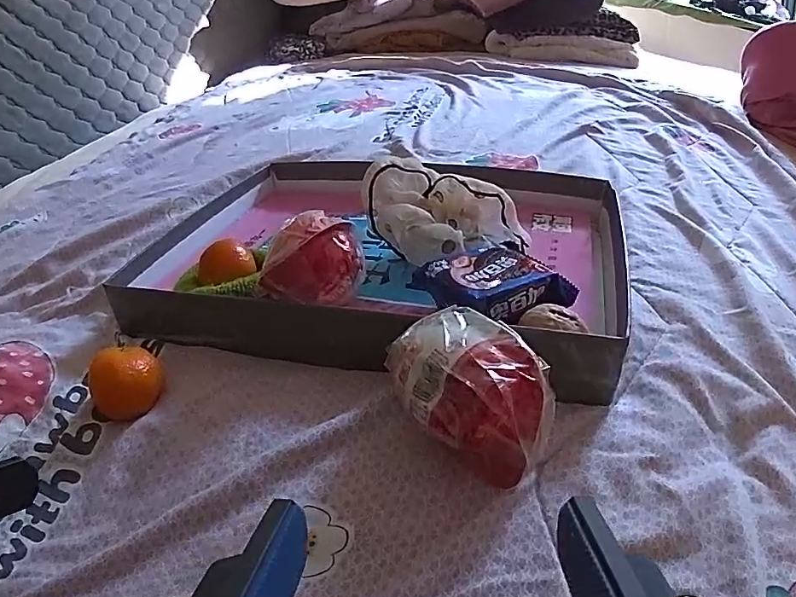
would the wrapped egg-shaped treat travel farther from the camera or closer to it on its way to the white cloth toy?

farther

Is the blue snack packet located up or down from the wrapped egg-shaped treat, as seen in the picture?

up

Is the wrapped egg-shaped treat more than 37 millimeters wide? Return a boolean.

true

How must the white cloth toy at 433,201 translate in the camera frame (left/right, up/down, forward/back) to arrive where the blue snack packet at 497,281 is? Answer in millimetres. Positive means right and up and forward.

[33, -62, -58]

